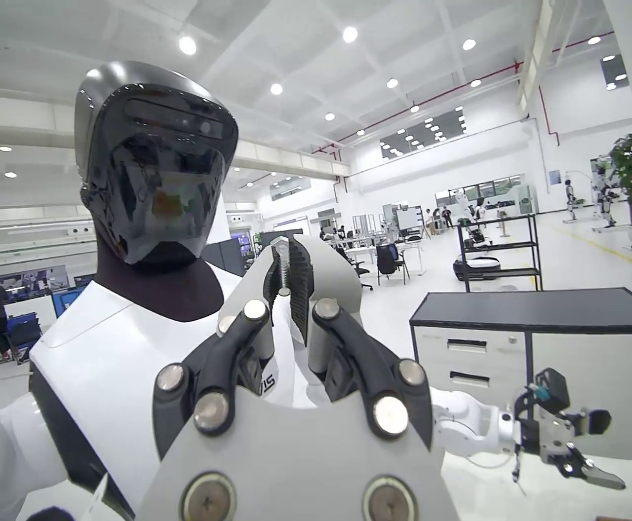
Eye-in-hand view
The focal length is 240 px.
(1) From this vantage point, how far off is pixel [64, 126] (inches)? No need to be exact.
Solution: 130 inches.
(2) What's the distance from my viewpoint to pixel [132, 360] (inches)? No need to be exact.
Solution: 9 inches.
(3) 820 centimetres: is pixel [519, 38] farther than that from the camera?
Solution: No.
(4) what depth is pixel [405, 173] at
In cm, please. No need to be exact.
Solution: 673 centimetres.
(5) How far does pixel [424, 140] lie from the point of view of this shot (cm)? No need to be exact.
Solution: 640 centimetres.
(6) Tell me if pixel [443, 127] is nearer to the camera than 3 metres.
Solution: No.
